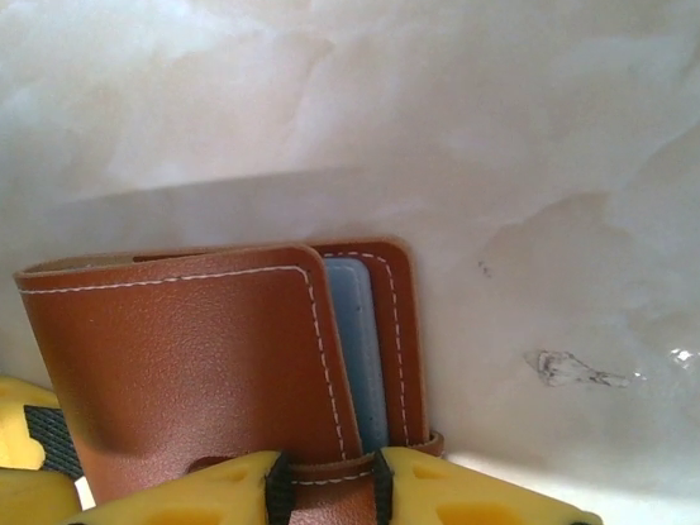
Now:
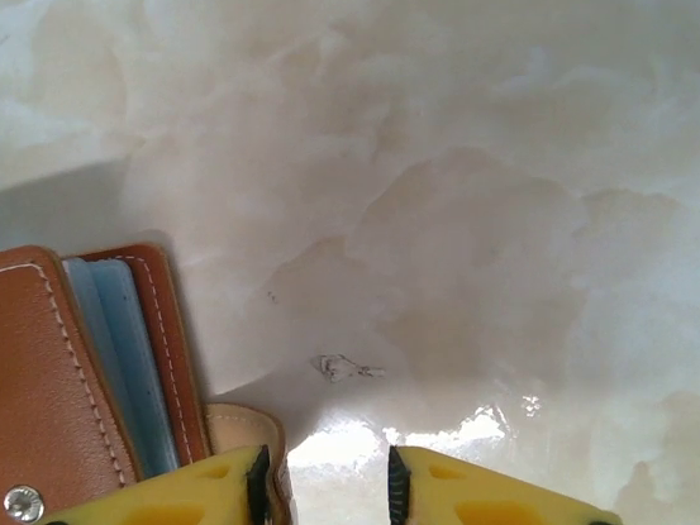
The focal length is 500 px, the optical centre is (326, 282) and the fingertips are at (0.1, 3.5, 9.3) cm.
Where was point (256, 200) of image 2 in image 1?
[481, 137]
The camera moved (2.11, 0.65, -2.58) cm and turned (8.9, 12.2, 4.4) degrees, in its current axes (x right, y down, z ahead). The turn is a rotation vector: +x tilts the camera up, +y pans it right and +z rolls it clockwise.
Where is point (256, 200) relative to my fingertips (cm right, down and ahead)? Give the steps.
In image 1: (481, 137)
Lens distortion: small
With the camera's turn undone = (481, 137) rotated by (-8.9, -12.2, -4.4) degrees = (359, 216)
Shift in x = 359 - 256 = 103 px
Pixels from centre = 359 - 326 = 33 px
Depth = (focal length * move right - pixels from centre * move ahead) / shift = (500 * 2.11 - 33 * (-2.58)) / 103 = (1055 - (-85.14)) / 103 = 1140.14 / 103 = 11.1 cm
Right of the camera = (x - centre x) * depth / focal length = (256 - 326) * 11.1 / 500 = -1.6 cm
Down from the camera = (y - centre y) * depth / focal length = (200 - 282) * 11.1 / 500 = -1.8 cm
From the fingertips = (right, down, depth) - fingertips = (-1.6, -1.8, 11.1) - (0.1, 3.5, 9.3) = (-1.7, -5.3, 1.8) cm
Would closing now pinch that exact spot? no
